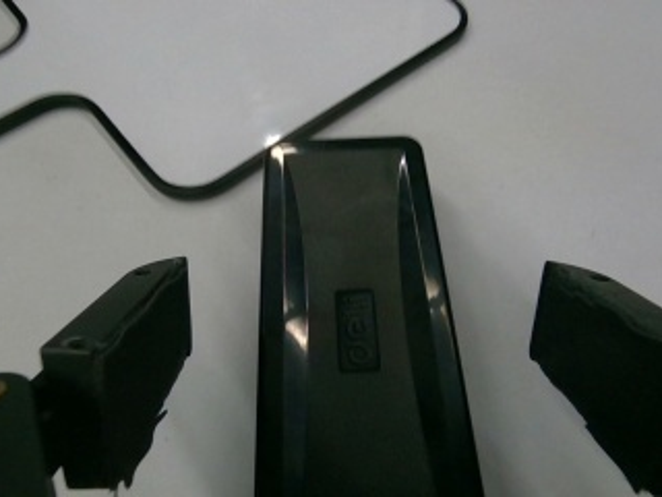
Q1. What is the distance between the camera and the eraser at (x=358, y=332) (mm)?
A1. 110 millimetres

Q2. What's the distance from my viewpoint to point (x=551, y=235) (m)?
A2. 0.154 metres

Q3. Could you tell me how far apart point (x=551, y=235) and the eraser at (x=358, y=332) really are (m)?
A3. 0.084 metres

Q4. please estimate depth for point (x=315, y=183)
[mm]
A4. 131 millimetres

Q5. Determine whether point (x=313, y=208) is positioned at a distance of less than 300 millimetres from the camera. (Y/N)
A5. Y

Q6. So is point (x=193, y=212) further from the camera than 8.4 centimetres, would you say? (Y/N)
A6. Y

